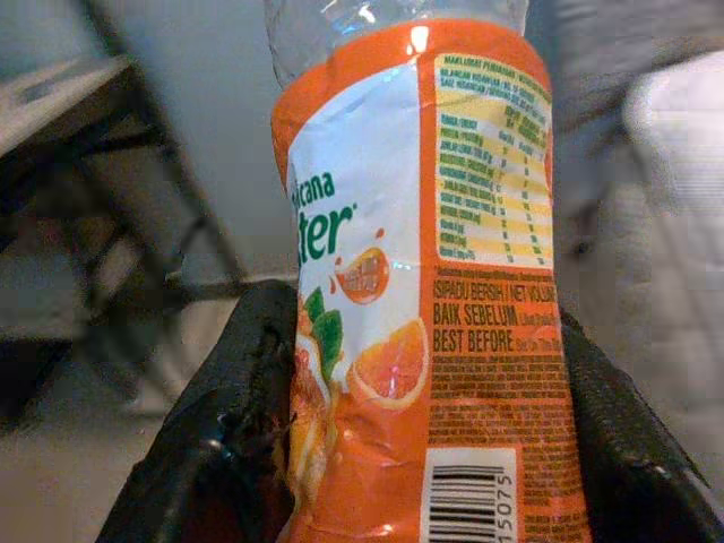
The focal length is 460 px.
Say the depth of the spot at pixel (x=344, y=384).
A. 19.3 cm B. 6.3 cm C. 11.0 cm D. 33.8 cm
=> B
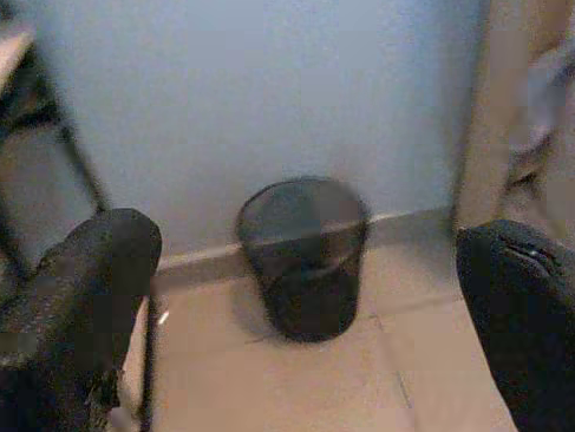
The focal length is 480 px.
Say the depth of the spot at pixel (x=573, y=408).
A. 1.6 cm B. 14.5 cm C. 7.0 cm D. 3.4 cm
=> C
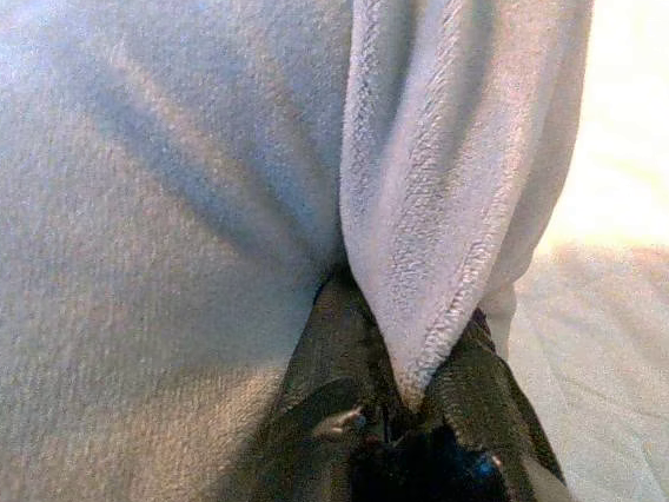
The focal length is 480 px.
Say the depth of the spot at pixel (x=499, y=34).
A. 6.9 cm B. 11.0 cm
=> A
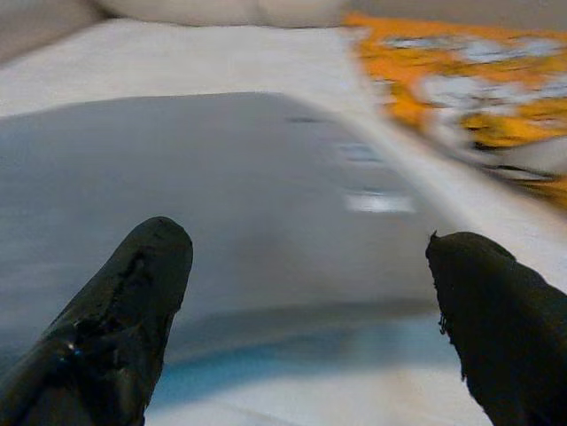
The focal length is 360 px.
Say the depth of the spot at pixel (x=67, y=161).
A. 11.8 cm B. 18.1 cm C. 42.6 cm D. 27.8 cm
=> B
